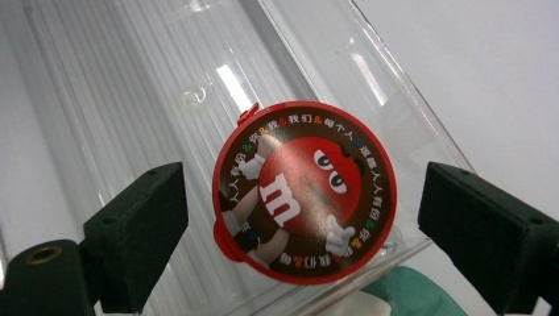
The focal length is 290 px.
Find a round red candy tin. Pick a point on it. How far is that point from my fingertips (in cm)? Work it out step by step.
Where the fingertips would meet: pixel (301, 174), depth: about 11.2 cm
Round red candy tin: pixel (303, 188), depth: about 9.6 cm
Ahead = object depth - fingertip depth = 9.6 - 11.2 = -1.6 cm
Right of the fingertips: about 0.0 cm
Down from the fingertips: about 0.4 cm
Total distance = sqrt(ahead^2 + right^2 + down^2) = sqrt((-1.6)^2 + 0.0^2 + 0.4^2) = 1.6 cm
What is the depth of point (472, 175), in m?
0.083
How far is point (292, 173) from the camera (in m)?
0.097
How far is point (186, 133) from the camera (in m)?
0.181
